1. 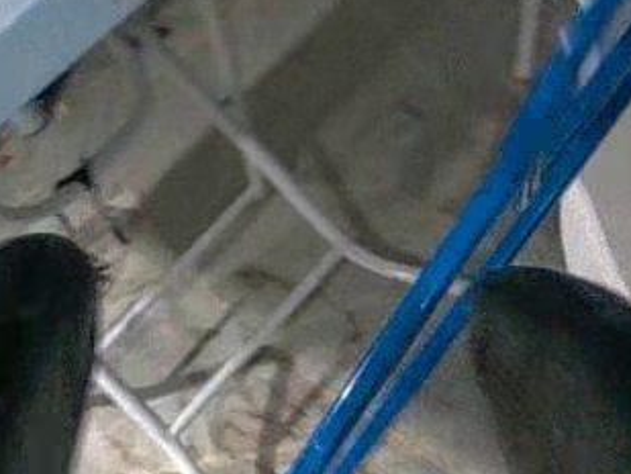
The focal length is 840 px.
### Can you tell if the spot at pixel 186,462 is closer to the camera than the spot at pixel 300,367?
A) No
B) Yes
B)

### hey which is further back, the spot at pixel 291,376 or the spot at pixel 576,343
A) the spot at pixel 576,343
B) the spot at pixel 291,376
B)

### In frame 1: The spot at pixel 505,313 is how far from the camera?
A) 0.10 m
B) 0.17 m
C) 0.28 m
A)

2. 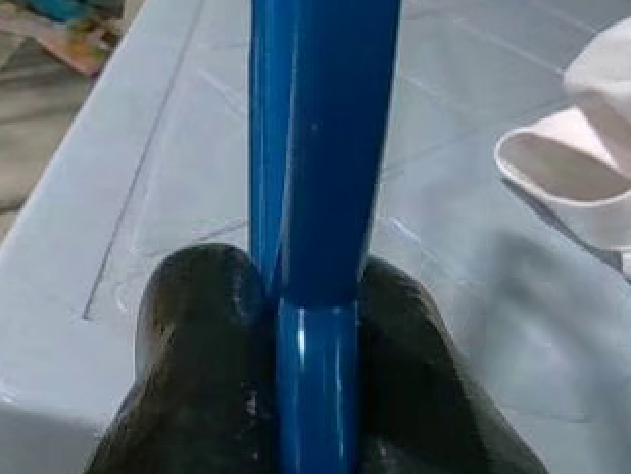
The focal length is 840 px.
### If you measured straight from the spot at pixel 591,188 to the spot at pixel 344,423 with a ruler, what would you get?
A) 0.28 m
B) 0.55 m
A)

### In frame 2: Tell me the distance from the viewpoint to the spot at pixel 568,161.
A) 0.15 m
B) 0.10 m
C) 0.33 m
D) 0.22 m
C)

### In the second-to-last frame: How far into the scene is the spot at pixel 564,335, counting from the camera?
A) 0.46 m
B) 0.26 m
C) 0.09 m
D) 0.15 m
C)

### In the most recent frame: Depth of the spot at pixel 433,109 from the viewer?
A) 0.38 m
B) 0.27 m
A)

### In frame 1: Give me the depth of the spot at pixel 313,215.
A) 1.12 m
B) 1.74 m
A)

